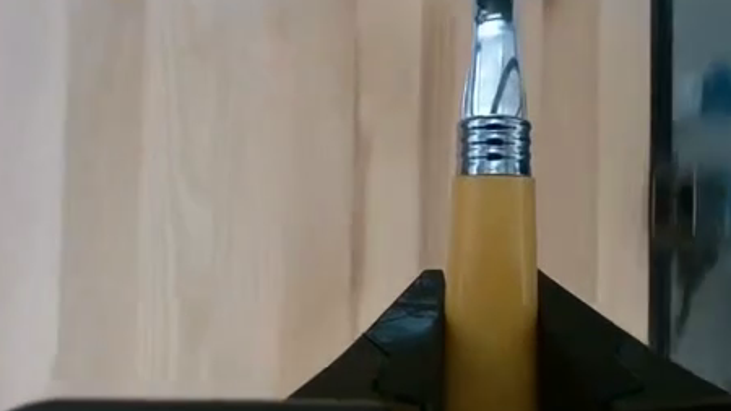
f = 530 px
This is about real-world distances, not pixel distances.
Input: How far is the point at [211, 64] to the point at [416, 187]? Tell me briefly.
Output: Approximately 0.165 m.
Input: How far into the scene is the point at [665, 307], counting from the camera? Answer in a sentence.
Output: It's roughly 0.391 m from the lens.
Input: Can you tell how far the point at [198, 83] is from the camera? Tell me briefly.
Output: Maybe 0.373 m.
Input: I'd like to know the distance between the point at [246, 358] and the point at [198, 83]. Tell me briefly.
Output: Close to 0.189 m.
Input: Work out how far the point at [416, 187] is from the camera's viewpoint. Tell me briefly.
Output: Around 0.381 m.
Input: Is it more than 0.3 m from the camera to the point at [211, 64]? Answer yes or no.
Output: yes
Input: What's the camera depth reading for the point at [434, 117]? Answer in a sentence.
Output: It's about 0.385 m away.
